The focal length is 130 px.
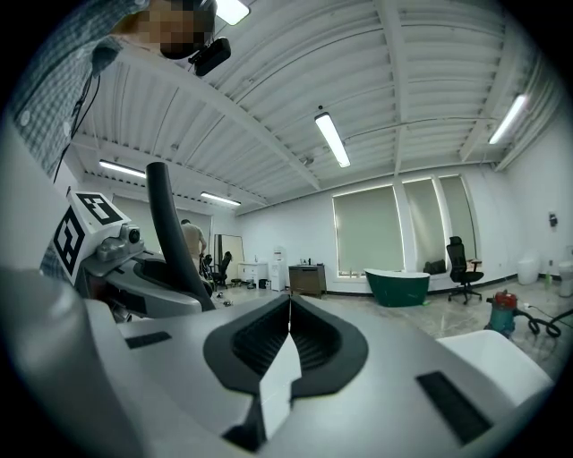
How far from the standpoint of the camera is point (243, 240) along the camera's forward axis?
5157mm

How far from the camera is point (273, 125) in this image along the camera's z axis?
5.651 ft

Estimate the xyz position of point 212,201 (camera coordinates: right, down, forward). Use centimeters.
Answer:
(-280.2, -91.8, 443.3)

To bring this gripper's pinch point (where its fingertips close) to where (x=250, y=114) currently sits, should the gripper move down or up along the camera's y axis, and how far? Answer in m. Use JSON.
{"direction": "up", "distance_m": 1.602}

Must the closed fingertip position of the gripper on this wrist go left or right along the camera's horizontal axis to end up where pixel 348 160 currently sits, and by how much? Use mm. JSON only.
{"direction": "right", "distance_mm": 1007}

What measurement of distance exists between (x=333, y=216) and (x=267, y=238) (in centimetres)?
229.4

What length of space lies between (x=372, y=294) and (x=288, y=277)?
231.3 centimetres

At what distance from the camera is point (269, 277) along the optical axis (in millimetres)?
4290

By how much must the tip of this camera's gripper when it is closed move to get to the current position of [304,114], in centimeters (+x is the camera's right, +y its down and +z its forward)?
(21.6, -162.6, 144.8)

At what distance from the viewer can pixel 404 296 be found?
1789 mm

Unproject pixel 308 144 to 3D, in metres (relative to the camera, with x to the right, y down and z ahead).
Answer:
(0.327, -1.464, 2.148)

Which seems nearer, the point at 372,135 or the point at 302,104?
the point at 302,104

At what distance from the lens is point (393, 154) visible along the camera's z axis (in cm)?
220.5

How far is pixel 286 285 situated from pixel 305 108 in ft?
13.508

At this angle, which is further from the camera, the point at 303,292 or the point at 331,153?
the point at 303,292

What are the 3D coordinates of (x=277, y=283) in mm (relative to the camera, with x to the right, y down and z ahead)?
(-368, 1615, 3675)

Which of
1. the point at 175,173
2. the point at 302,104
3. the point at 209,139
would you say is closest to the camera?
the point at 302,104

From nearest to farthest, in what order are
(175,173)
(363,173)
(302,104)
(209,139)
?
(302,104) < (209,139) < (175,173) < (363,173)

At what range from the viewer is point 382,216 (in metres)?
2.866

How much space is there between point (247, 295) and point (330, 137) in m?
3.722

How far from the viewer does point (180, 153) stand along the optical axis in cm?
195.2

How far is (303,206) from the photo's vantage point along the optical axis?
395.9cm

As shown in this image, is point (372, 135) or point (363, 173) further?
point (363, 173)

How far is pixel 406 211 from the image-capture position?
98.99 inches

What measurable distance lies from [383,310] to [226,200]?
435.5cm

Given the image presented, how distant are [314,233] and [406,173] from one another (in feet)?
9.349

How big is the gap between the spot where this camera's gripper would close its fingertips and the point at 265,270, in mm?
4447
